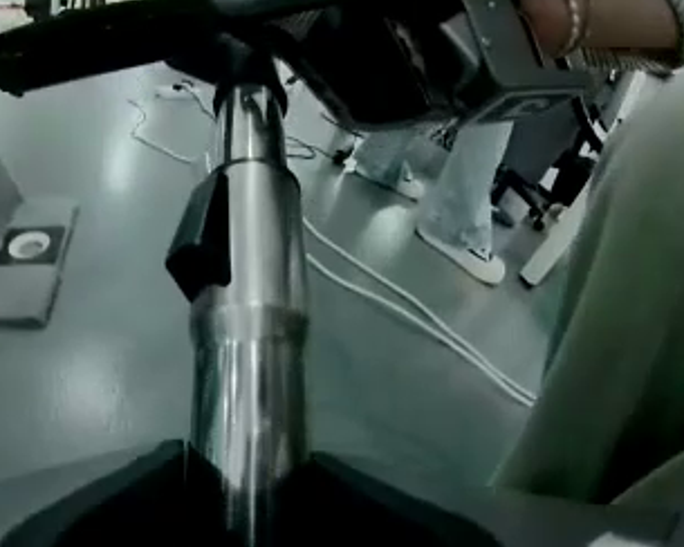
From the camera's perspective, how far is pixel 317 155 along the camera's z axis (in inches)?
45.69

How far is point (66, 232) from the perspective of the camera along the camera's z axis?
0.394m

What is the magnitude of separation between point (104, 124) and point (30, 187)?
16.61 inches

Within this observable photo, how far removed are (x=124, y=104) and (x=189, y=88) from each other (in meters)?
0.404

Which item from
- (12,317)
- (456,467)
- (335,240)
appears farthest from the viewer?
(335,240)

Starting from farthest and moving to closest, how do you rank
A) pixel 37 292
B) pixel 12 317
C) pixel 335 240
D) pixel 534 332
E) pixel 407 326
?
pixel 534 332, pixel 335 240, pixel 407 326, pixel 37 292, pixel 12 317

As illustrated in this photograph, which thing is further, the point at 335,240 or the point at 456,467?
the point at 335,240

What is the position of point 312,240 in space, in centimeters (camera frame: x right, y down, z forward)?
(-5.8, -6.7, 69.4)

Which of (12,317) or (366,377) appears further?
(366,377)

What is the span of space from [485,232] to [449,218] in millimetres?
117

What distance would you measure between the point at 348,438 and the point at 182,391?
0.204 m

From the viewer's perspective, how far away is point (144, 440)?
269 millimetres

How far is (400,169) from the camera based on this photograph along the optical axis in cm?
119.4

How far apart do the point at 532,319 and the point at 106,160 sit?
1125mm

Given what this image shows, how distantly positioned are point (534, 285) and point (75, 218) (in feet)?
4.092

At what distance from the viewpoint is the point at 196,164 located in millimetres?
752

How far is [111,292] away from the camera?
0.373 meters

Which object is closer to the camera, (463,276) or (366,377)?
(366,377)

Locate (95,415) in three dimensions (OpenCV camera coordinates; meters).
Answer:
(-0.235, 0.145, 0.258)

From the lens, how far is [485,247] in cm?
101.3

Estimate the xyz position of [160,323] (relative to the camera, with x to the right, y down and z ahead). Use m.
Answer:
(-0.224, 0.064, 0.378)

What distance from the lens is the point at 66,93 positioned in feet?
2.827

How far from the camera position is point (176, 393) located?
0.323m
